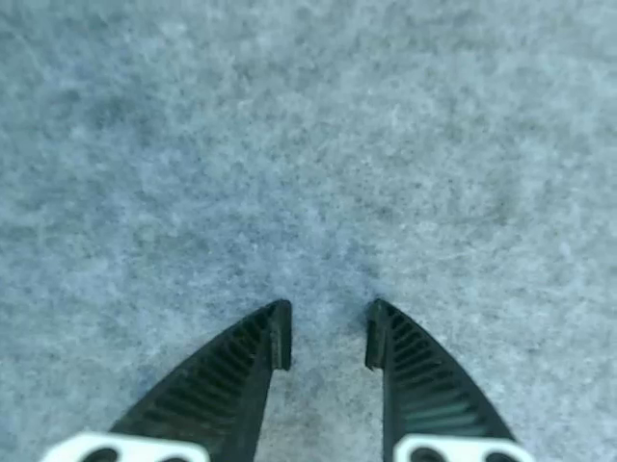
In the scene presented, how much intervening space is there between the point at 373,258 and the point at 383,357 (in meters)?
0.026

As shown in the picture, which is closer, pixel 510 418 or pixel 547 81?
pixel 547 81

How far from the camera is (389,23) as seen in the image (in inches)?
4.06

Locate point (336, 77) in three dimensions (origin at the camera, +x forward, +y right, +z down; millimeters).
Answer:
(106, 4, -37)

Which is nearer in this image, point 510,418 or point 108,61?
point 108,61

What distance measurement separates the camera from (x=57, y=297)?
0.117m

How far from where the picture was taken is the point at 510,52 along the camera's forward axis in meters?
0.105

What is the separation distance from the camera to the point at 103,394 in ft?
0.402

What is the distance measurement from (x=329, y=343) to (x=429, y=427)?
45 millimetres

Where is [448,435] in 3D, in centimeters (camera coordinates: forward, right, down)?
(7.8, 2.3, 3.7)

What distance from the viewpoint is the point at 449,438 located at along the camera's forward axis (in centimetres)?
7.6

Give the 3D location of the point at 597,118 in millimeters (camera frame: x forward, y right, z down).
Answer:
(108, 69, -28)

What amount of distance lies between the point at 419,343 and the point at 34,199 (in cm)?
10.2

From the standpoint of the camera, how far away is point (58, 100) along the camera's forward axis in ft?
0.347

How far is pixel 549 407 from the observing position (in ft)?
0.413

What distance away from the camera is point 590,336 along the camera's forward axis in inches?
4.76

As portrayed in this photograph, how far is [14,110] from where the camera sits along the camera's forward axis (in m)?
0.106

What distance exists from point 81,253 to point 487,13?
11.7 cm

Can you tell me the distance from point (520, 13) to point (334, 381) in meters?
0.106

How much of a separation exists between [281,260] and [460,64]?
66mm
